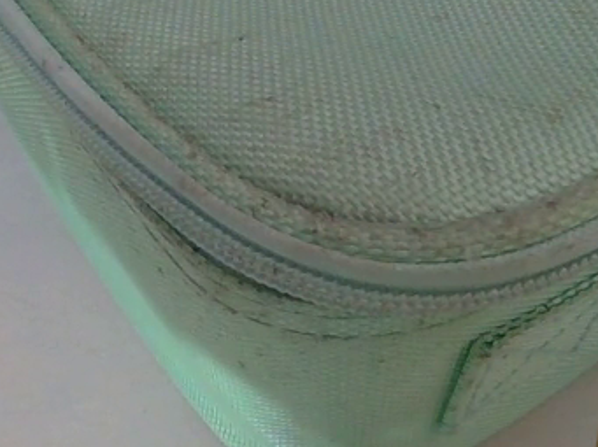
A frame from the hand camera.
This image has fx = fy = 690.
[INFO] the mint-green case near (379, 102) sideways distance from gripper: Right by 1.9 cm
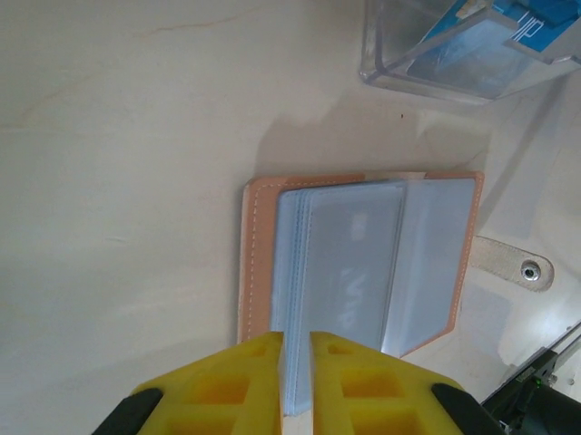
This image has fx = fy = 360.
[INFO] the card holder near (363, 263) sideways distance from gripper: Right by 2.9 cm
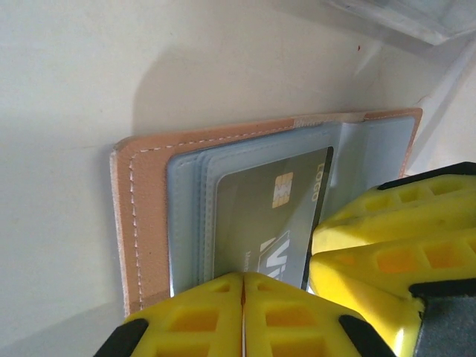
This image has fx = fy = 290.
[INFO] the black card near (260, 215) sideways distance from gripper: Right by 0.5 cm
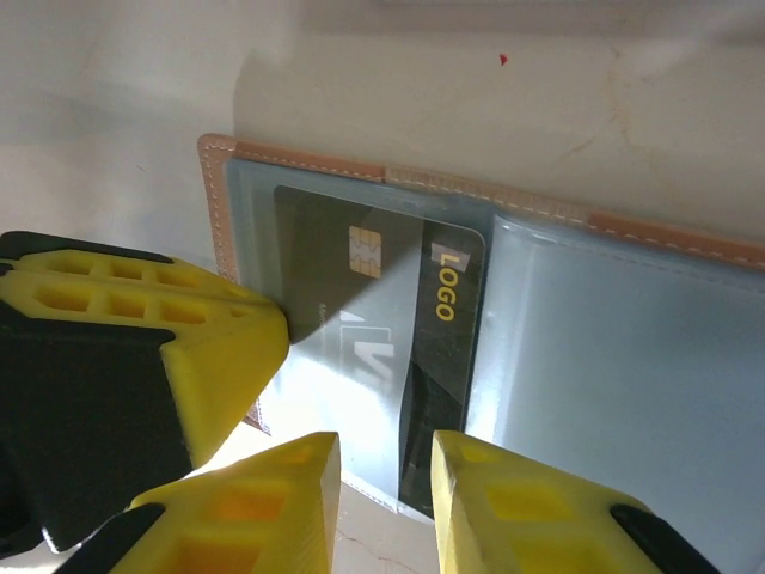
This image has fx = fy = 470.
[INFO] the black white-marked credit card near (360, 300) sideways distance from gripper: Left by 0.7 cm
